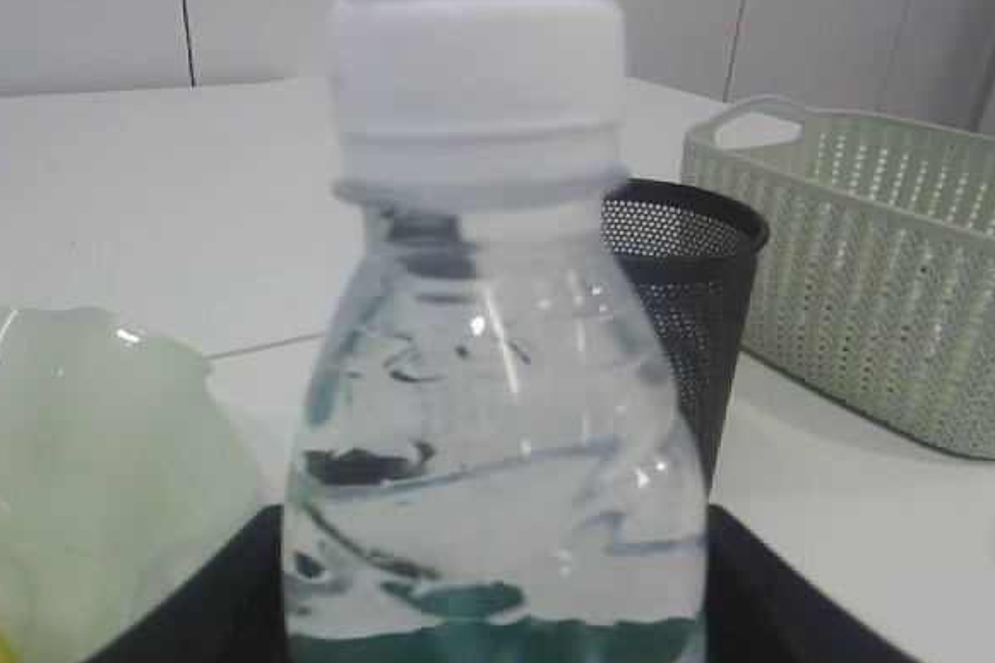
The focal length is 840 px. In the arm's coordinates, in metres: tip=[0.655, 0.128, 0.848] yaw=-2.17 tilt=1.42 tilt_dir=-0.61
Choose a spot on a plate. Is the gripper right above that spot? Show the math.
Plate: pixel (84, 465)
Spot straight below the gripper: below the image
Gap right in the image ≈ -0.121 m
Gap up in the image ≈ 0.126 m
Image right, in the arm's axes = (cos(yaw), sin(yaw)) = (cos(-2.17), sin(-2.17)) = (-0.564, -0.826)
Image up, in the arm's axes = (-sin(yaw), cos(yaw)) = (0.826, -0.564)
Move = gap right × image right + gap up × image up = -0.121 × (-0.564, -0.826) + 0.126 × (0.826, -0.564) = (0.172, 0.029) m
Goal = tip + move = (0.655, 0.128) + (0.172, 0.029) = (0.827, 0.157) m
Length of the move = √(0.172² + 0.029²) = 0.174 m
Lined up (within 0.02 m)? 0.174 ≥ 0.02, so no
